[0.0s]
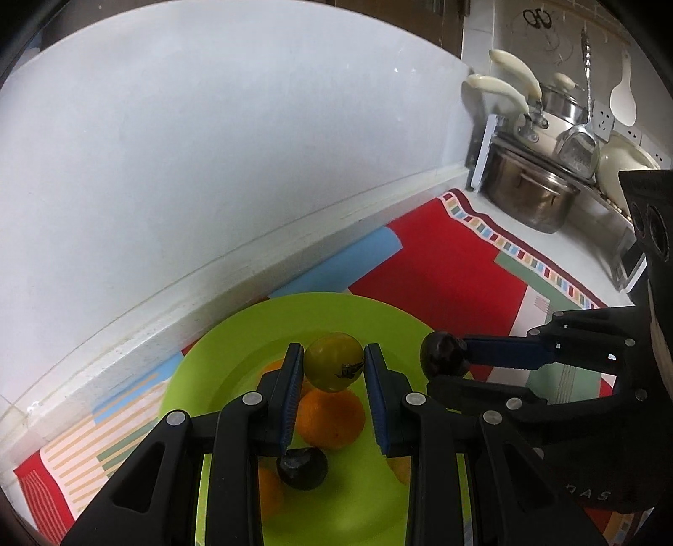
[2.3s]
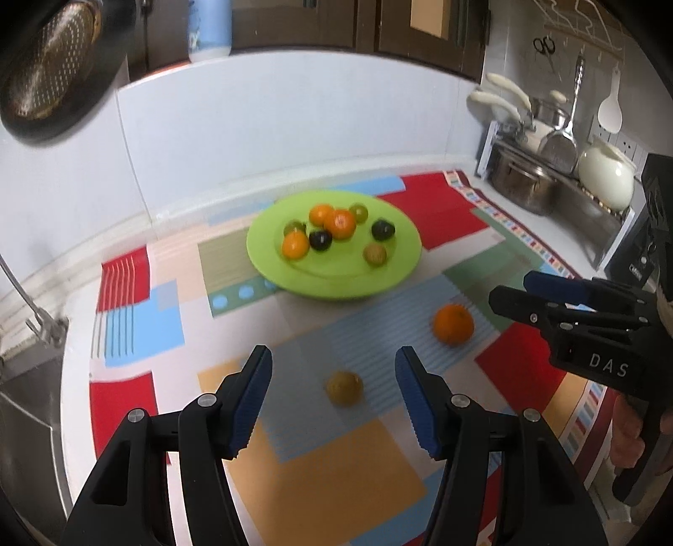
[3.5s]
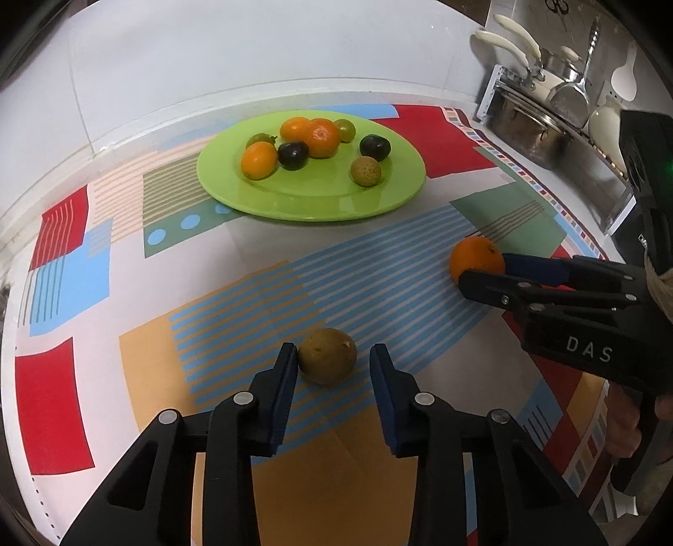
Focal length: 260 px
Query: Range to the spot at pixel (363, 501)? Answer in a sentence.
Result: The spot at pixel (363, 501) has a depth from the camera of 91mm.
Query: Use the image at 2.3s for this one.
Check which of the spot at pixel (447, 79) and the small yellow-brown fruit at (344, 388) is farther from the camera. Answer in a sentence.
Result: Of the spot at pixel (447, 79) and the small yellow-brown fruit at (344, 388), the more remote from the camera is the spot at pixel (447, 79).
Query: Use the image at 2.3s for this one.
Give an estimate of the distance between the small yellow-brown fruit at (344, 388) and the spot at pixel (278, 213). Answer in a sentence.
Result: As the crow flies, the small yellow-brown fruit at (344, 388) to the spot at pixel (278, 213) is 259mm.
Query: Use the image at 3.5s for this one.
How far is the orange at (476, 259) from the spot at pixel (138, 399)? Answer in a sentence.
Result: The distance separating the orange at (476, 259) and the spot at pixel (138, 399) is roughly 219mm.
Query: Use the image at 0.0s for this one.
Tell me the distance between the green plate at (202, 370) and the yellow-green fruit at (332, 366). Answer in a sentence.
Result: The distance from the green plate at (202, 370) to the yellow-green fruit at (332, 366) is 108mm.
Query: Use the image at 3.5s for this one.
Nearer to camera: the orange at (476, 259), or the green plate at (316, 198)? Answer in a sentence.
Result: Between the green plate at (316, 198) and the orange at (476, 259), the nearer to the camera turns out to be the orange.
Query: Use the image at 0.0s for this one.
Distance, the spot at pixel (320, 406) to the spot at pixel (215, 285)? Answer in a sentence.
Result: A string stretched from the spot at pixel (320, 406) to the spot at pixel (215, 285) would measure 115mm.
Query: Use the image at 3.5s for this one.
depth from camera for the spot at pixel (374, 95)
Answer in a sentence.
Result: The spot at pixel (374, 95) appears at a camera distance of 313mm.
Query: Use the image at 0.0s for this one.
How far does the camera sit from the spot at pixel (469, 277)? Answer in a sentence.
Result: Seen from the camera, the spot at pixel (469, 277) lies at a depth of 257mm.
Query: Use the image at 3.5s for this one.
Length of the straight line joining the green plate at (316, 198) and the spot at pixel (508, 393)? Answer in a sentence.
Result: The distance of the green plate at (316, 198) from the spot at pixel (508, 393) is about 197mm.
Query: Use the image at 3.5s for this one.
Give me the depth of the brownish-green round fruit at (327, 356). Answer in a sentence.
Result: The brownish-green round fruit at (327, 356) is at a depth of 109mm.
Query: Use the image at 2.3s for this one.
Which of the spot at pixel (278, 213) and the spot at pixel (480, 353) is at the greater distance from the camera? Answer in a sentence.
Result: Between the spot at pixel (278, 213) and the spot at pixel (480, 353), the one lying at greater depth is the spot at pixel (278, 213).
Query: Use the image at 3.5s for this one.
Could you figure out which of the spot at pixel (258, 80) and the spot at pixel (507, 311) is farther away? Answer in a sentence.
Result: Between the spot at pixel (258, 80) and the spot at pixel (507, 311), the more distant from the lens is the spot at pixel (258, 80).
